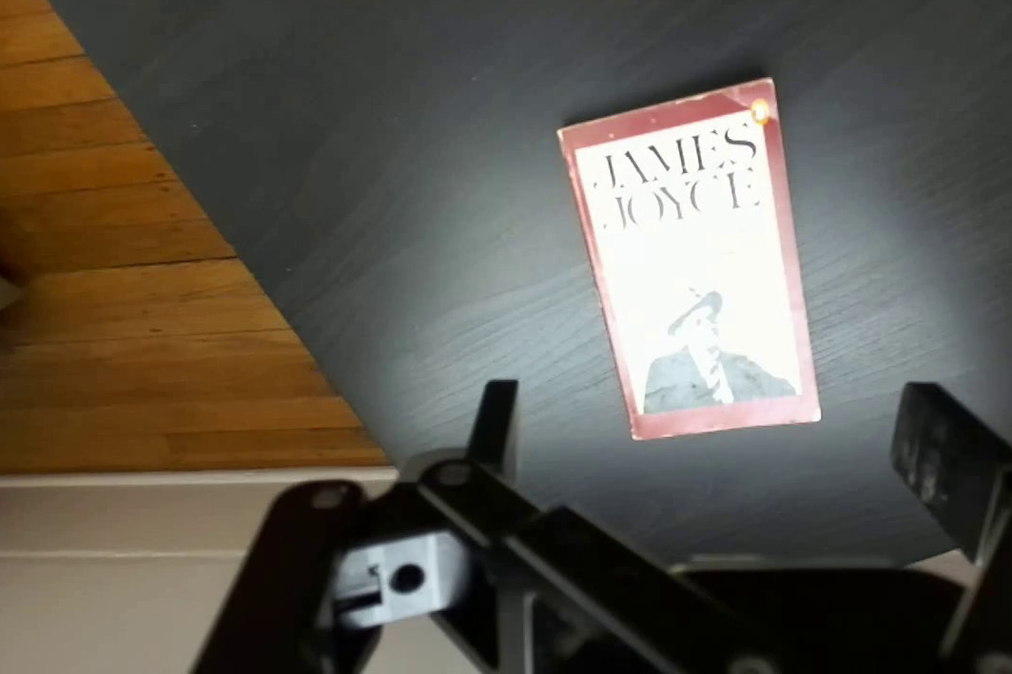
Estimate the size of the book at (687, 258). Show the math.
True size ≈ 19.2 cm
Endpoints: (665, 102), (712, 431)
Size in the image = √((712 − 665)² + (431 − 102)²) = 332 px
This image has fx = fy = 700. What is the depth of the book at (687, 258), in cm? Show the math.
Depth = focal length × true size / size in the image = 700 × 19.2 / 332 = 40.5 cm
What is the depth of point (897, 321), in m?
0.380
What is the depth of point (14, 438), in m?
1.085
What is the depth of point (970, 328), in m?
0.376
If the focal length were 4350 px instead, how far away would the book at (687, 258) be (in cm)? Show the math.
Depth = focal length × true size / size in the image = 4350 × 19.2 / 332 = 251.6 cm
